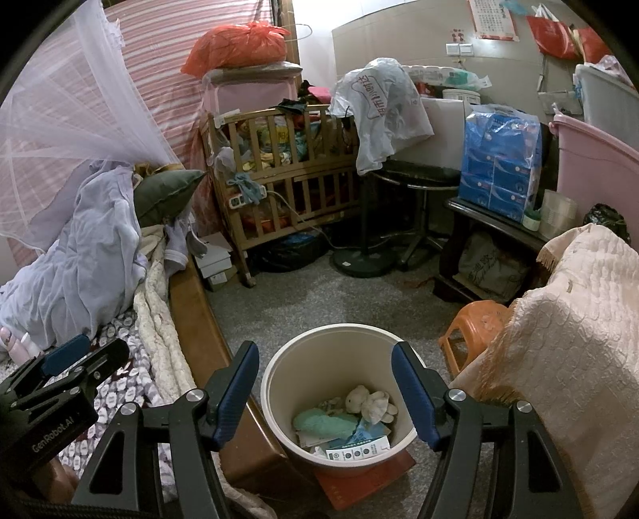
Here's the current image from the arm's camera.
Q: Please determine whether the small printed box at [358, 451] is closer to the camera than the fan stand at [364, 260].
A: Yes
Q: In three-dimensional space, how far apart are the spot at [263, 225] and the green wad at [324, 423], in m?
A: 0.940 m
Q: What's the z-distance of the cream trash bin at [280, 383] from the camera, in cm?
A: 40.0 cm
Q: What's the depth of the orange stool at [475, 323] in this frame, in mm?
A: 630 mm
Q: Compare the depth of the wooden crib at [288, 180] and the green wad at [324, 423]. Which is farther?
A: The wooden crib
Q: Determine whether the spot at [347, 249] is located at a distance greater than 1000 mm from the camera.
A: Yes
